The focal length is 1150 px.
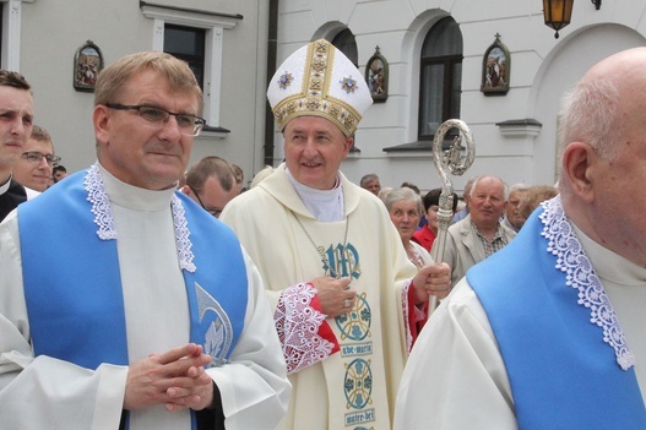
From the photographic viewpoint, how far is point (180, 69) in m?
3.62

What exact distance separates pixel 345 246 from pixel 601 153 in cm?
275

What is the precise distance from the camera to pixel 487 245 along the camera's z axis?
826 cm

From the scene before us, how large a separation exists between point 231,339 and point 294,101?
1.91 m

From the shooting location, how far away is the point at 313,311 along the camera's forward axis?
470 cm

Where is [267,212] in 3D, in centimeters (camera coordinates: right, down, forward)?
(-24, -1, 504)

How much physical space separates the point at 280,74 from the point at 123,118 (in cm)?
210

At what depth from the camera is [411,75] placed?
18.0 metres

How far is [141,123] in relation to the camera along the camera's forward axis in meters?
3.52

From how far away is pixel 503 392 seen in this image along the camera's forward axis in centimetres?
240

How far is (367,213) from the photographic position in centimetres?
531

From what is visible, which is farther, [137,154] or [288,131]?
[288,131]

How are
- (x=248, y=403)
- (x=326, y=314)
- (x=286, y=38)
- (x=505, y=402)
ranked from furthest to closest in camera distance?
1. (x=286, y=38)
2. (x=326, y=314)
3. (x=248, y=403)
4. (x=505, y=402)

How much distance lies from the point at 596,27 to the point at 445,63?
303cm

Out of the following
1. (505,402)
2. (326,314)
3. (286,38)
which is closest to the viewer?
(505,402)

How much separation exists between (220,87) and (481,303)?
18.2 m

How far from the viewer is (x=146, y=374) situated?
325cm

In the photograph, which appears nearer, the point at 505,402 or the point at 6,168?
the point at 505,402

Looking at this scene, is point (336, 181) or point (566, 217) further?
point (336, 181)

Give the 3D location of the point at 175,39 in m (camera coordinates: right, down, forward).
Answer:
(-2.58, -3.08, 20.27)

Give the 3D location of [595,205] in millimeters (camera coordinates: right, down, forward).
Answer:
(591, -21, 2495)

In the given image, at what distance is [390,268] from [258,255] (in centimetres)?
68

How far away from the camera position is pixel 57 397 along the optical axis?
10.6 ft
